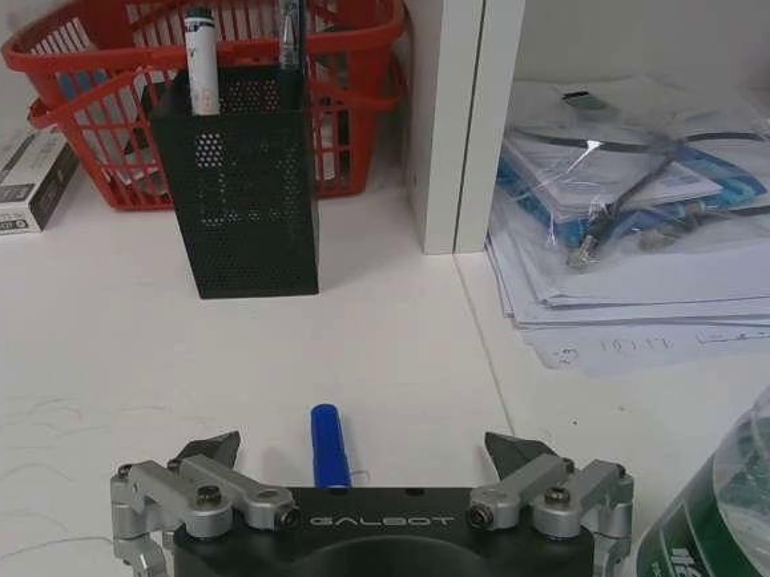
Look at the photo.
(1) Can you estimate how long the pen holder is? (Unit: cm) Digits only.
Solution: 13.0
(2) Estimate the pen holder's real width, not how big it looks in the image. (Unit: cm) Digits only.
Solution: 7.2
